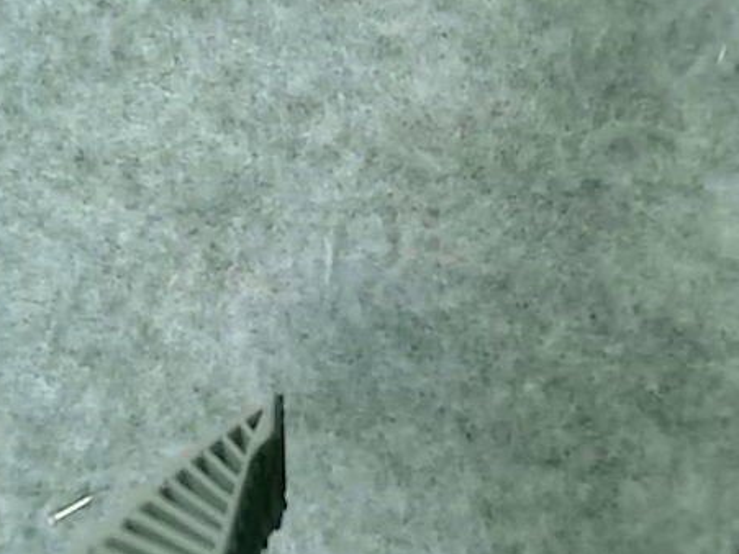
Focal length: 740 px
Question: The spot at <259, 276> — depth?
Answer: Roughly 14.0 centimetres from the viewpoint.

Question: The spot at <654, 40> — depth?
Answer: Roughly 14.3 centimetres from the viewpoint.

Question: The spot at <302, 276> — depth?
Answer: Roughly 14.0 centimetres from the viewpoint.

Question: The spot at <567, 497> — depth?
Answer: Roughly 14.5 centimetres from the viewpoint.

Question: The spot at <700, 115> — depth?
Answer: Roughly 14.3 centimetres from the viewpoint.

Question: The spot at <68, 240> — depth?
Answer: Roughly 13.8 centimetres from the viewpoint.

